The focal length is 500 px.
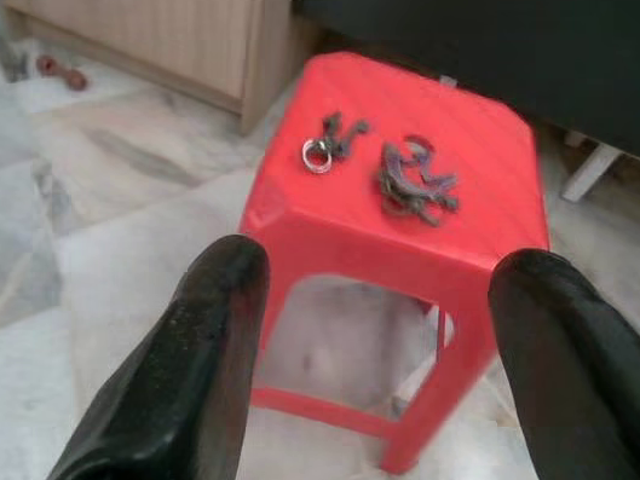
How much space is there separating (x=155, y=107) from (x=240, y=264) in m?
1.085

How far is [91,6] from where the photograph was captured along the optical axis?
982 millimetres

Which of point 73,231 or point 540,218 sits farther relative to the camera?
point 73,231

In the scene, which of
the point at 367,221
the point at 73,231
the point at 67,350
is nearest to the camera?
the point at 367,221

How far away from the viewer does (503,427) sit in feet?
2.601

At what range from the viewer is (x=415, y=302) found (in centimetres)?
91.0

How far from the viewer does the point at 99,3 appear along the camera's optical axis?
3.187 feet

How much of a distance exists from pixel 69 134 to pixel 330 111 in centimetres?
70.4

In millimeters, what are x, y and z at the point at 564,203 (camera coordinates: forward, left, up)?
(1192, -604, 89)

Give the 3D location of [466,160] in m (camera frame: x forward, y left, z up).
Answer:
(0.483, -0.144, 0.078)

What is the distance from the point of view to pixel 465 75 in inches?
39.29

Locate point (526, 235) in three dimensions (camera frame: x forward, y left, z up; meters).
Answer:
(0.432, -0.185, 0.004)

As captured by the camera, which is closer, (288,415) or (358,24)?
(288,415)

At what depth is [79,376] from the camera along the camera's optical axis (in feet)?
2.332

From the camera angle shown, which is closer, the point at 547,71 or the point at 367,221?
the point at 367,221

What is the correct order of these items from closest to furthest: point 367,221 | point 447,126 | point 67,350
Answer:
point 367,221
point 447,126
point 67,350

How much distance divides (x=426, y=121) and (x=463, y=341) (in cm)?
22.7

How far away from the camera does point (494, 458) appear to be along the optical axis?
29.81 inches

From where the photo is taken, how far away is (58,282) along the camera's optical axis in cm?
79.6

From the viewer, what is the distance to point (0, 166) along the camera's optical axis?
905 mm

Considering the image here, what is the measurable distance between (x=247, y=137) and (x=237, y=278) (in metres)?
1.040

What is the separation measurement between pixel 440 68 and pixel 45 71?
0.818 meters

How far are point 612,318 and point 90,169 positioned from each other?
3.259ft
